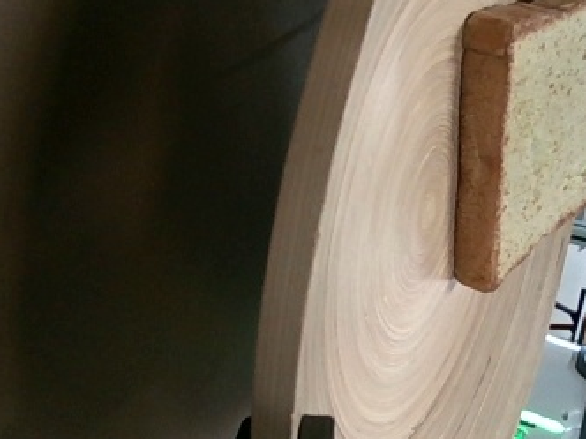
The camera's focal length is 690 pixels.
Which is at less depth: the surface at (x=7, y=166) or the surface at (x=454, y=240)?
Answer: The surface at (x=7, y=166) sits closer.
Tell me which of the surface at (x=29, y=14) and the surface at (x=203, y=62) is more distant from the lens.
Answer: The surface at (x=203, y=62), it's more distant.
How far back from the lens is the surface at (x=399, y=316) (cm)?
Answer: Looks like 21.4 cm.
At what distance from the camera does the surface at (x=519, y=295) appear (cm)?
Answer: Roughly 30.8 cm from the viewpoint.
Camera distance of the surface at (x=466, y=67) (cm)?
Answer: Its depth is about 20.6 cm.
how far away is the surface at (x=29, y=14) from the surface at (x=466, y=67)
(Unit: cm)
Answer: My estimate is 12.8 cm.
